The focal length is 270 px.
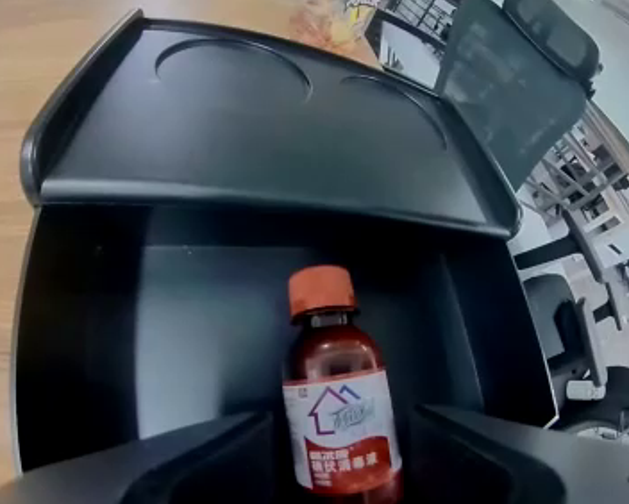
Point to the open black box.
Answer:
(84, 331)

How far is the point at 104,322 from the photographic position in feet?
0.341

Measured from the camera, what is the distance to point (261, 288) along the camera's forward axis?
0.138 meters

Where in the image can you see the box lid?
[263, 134]

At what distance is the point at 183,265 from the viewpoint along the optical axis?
0.425ft

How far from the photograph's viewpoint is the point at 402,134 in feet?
0.504

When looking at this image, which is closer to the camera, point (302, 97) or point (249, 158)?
point (249, 158)

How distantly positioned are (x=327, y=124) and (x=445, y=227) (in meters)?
0.081

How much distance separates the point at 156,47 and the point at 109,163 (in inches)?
3.51

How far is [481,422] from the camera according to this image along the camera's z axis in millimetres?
59

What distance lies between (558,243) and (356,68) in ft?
2.670

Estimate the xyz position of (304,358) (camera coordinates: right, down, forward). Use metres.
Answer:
(-0.004, 0.035, 0.085)

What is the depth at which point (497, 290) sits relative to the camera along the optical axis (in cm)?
15.3

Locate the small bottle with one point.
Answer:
(342, 410)

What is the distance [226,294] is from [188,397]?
5.1cm

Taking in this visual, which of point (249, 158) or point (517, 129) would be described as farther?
point (517, 129)

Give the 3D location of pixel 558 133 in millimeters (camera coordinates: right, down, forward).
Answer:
(753, -392, 626)

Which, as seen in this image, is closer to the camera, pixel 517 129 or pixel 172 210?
pixel 172 210

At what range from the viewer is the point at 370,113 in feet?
0.497

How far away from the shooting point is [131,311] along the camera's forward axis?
111 millimetres
